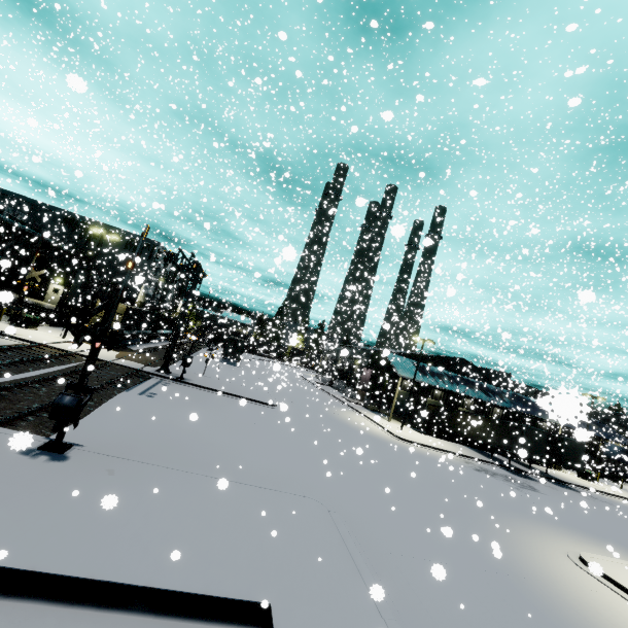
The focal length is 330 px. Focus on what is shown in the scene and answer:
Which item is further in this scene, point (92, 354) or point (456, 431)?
point (456, 431)

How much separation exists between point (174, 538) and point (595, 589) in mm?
15023

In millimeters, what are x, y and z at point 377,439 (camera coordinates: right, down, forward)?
(5243, 10410, 27323)

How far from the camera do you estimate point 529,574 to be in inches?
459

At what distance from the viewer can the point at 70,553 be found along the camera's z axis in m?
6.30

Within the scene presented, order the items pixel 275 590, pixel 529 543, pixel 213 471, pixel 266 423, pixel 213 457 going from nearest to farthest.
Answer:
pixel 275 590, pixel 213 471, pixel 213 457, pixel 529 543, pixel 266 423

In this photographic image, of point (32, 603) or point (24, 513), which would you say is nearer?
point (32, 603)

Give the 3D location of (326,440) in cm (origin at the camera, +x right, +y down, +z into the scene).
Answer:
(86, 842, 2192)

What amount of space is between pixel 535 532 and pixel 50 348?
3178 cm

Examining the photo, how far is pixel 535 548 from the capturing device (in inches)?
562

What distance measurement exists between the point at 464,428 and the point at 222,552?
3620 cm

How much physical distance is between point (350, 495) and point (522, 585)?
244 inches

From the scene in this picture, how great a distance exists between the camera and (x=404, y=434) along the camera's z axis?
31.8 m

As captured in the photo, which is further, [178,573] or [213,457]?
[213,457]

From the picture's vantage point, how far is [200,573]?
266 inches

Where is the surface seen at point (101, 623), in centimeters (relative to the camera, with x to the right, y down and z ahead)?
(-362, 528, 565)

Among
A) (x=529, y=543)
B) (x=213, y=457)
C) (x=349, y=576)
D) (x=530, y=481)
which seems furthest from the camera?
(x=530, y=481)

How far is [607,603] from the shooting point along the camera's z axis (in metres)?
11.3

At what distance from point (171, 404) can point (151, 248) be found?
46310 mm

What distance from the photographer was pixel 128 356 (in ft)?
93.2

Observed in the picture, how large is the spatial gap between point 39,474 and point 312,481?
9.51 m

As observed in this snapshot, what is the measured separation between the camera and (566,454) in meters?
31.4

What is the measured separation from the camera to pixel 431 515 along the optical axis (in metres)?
14.4
